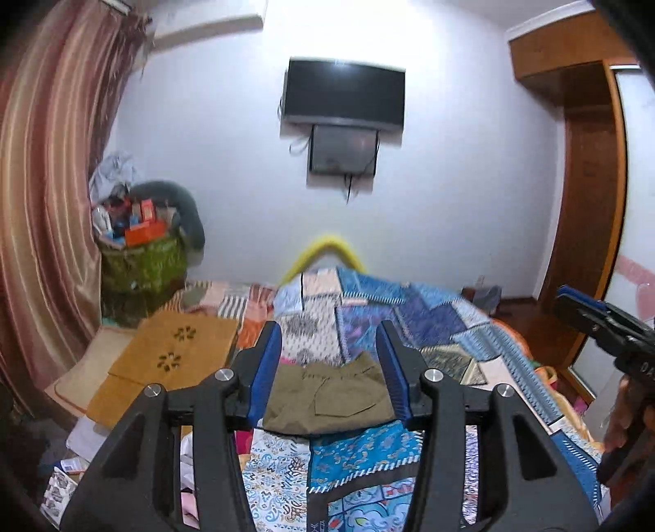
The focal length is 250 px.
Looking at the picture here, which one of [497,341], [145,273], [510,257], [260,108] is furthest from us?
[510,257]

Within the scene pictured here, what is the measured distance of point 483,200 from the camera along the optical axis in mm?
1623

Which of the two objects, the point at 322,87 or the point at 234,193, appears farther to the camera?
the point at 234,193

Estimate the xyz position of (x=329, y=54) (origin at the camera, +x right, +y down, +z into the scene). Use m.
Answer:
(0.003, -1.350, 1.211)

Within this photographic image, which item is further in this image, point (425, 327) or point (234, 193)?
point (234, 193)

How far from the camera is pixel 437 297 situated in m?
0.86

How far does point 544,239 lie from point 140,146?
3567mm

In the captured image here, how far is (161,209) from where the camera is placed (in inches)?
49.81

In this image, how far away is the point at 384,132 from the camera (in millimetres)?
1427

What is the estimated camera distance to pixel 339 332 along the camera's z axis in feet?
2.46

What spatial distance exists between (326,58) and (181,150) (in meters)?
1.13

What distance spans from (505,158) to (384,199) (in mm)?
1123

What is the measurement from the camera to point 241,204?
5.002 ft

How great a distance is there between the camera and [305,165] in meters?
1.48

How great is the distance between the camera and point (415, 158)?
1496 mm

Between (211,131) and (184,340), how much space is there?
4.360 ft

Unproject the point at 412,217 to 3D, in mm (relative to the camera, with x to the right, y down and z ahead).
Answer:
(571, -317, 1636)
